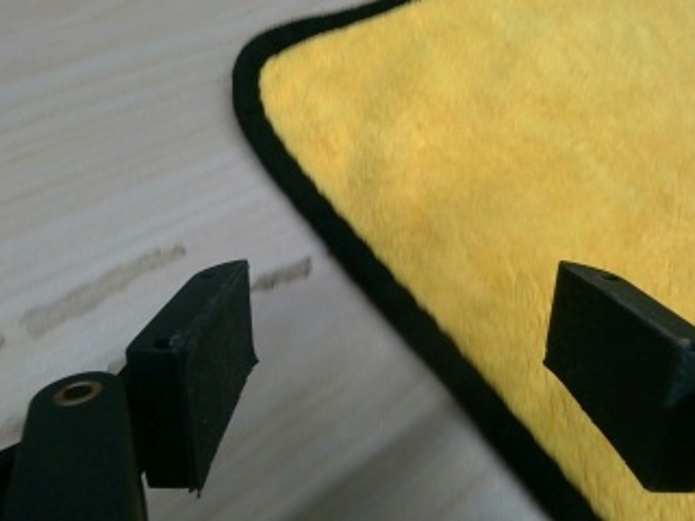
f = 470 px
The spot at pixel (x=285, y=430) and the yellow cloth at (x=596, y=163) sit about 14.0 cm from each other.
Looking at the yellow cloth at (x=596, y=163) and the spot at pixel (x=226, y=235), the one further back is the yellow cloth at (x=596, y=163).
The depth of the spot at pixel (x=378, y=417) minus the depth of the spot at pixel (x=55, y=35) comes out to -5.7 cm.
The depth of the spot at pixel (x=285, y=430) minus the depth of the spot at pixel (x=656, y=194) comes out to -4.3 cm.
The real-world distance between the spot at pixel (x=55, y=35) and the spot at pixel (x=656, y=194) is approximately 22.9 cm.
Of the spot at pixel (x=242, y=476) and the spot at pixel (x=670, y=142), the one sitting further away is the spot at pixel (x=670, y=142).
